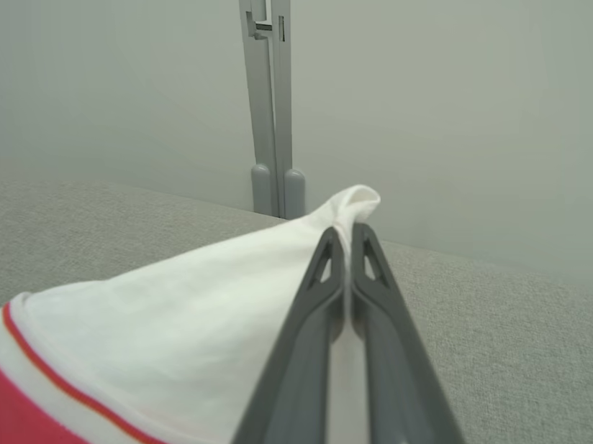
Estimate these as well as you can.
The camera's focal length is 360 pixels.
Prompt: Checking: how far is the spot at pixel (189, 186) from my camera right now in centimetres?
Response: It's roughly 77.5 centimeters from the lens.

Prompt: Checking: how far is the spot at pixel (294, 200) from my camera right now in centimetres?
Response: It's roughly 70.3 centimeters from the lens.

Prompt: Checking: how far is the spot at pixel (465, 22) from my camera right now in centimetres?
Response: It's roughly 43.5 centimeters from the lens.

